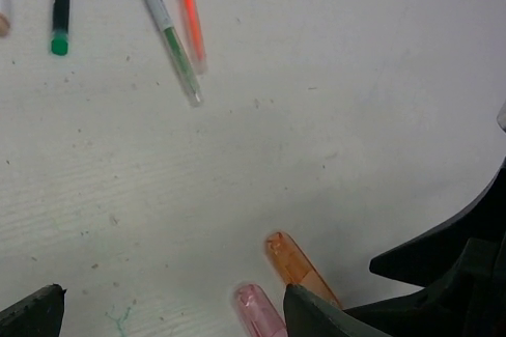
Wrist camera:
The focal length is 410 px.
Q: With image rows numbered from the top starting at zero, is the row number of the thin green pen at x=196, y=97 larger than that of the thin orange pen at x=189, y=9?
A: yes
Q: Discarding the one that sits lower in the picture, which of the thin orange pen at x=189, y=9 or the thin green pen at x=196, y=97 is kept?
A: the thin orange pen
